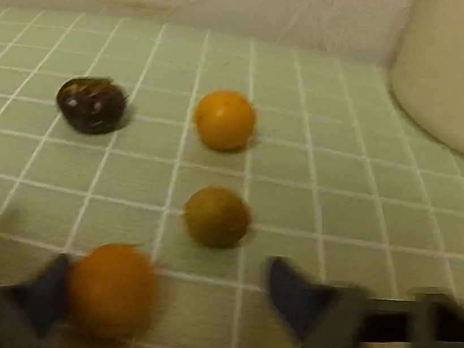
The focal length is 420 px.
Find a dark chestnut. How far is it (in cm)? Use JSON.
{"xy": [90, 104], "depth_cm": 22.7}
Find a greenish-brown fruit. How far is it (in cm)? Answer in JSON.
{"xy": [215, 216], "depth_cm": 17.3}
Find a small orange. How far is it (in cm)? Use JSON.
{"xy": [110, 290], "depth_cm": 12.4}
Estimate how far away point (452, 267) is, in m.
0.185
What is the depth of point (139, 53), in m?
0.313
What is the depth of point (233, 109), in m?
0.221
